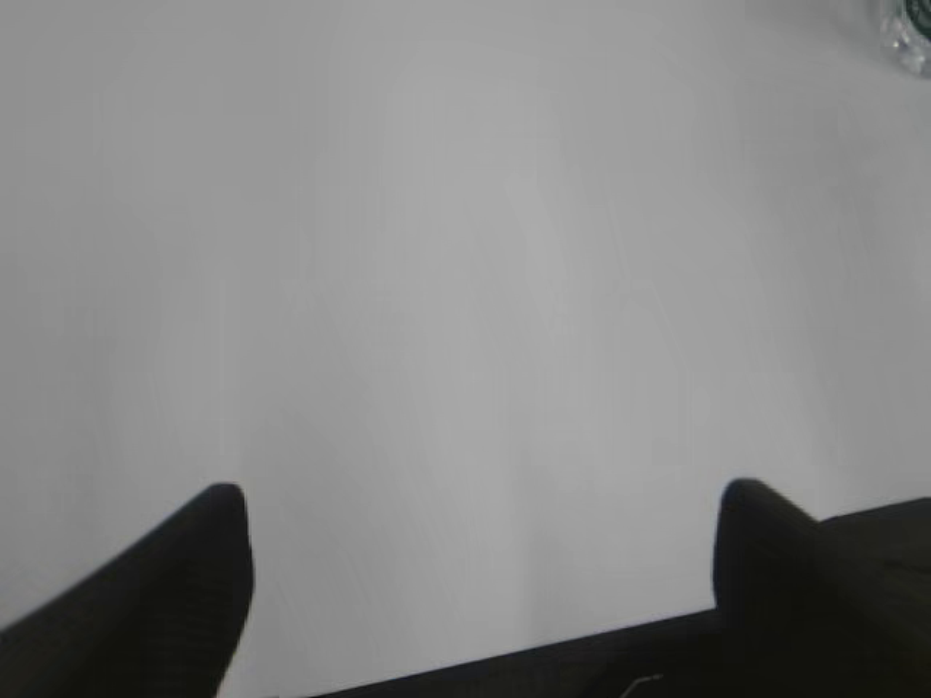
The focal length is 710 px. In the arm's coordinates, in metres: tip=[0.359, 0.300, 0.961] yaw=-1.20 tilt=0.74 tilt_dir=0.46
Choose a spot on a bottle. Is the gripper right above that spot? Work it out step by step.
Bottle: pixel (909, 32)
Going straight down, the gripper lands at: (507, 574)
Gap right in the picture ≈ 0.209 m
Gap up in the picture ≈ 0.264 m
Picture right, in the arm's axes = (cos(yaw), sin(yaw)) = (cos(-1.20), sin(-1.20)) = (0.362, -0.932)
Picture up, in the arm's axes = (-sin(yaw), cos(yaw)) = (0.932, 0.362)
Move = gap right · picture right + gap up · picture up = 0.209 · (0.362, -0.932) + 0.264 · (0.932, 0.362) = (0.322, -0.099) m
Target = tip + move = (0.359, 0.300) + (0.322, -0.099) = (0.681, 0.201) m
Length of the move = √(0.322² + (-0.099)²) = 0.337 m
Lined up (within 0.02 m)? 0.337 ≥ 0.02, so no
